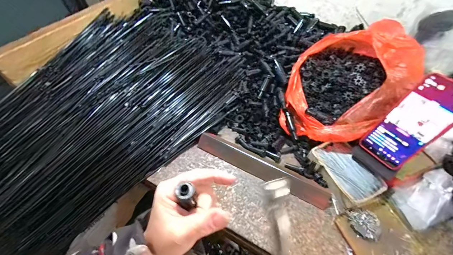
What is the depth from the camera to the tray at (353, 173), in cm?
41.7
